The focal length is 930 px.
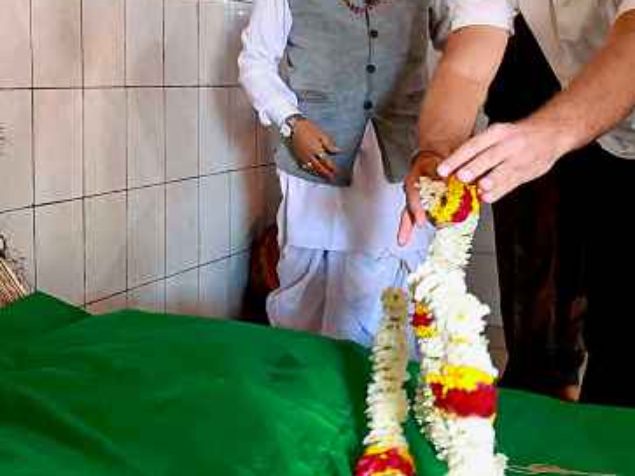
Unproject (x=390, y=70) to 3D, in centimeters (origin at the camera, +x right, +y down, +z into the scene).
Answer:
(20, -48, 267)

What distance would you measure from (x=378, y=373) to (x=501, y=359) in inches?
82.1

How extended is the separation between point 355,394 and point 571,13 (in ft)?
3.24

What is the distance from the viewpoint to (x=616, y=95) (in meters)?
1.54

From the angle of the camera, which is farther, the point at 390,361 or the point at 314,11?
the point at 314,11

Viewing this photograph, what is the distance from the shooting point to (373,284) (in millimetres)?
2794

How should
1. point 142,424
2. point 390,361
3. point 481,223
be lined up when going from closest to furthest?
point 142,424 < point 390,361 < point 481,223

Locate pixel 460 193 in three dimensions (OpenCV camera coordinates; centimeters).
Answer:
(20, -7, 138)

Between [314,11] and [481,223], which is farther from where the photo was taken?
[481,223]

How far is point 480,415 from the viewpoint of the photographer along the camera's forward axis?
1.21 meters

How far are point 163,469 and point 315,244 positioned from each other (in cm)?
177

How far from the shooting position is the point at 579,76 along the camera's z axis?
155 cm

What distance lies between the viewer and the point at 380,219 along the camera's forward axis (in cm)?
277

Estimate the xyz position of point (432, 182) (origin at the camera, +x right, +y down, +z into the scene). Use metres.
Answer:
(0.17, -0.08, 1.42)

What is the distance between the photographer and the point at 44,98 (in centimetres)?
215

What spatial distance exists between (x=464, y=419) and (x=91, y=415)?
17.9 inches

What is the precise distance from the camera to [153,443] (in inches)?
43.2

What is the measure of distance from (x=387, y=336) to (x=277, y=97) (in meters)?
1.38

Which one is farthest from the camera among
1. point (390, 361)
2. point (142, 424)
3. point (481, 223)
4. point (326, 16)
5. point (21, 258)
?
point (481, 223)

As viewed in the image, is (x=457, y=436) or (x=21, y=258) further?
(x=21, y=258)

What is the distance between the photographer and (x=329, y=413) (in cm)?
126

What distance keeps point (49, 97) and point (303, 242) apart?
94 centimetres

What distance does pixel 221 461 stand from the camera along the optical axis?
1.07 metres
